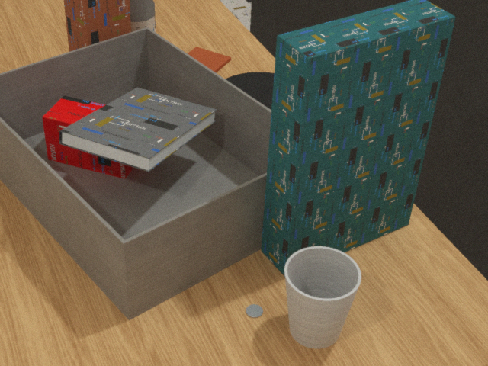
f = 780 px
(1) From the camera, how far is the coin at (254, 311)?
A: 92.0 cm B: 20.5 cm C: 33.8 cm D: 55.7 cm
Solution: A: 92.0 cm
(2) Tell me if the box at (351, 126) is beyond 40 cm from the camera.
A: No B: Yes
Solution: B: Yes
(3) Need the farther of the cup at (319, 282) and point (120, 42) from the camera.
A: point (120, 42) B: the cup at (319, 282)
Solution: A: point (120, 42)
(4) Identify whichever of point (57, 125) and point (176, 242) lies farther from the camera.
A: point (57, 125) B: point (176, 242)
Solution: A: point (57, 125)
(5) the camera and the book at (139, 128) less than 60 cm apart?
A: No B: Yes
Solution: A: No
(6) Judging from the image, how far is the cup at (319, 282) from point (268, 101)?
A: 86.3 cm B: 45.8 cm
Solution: B: 45.8 cm
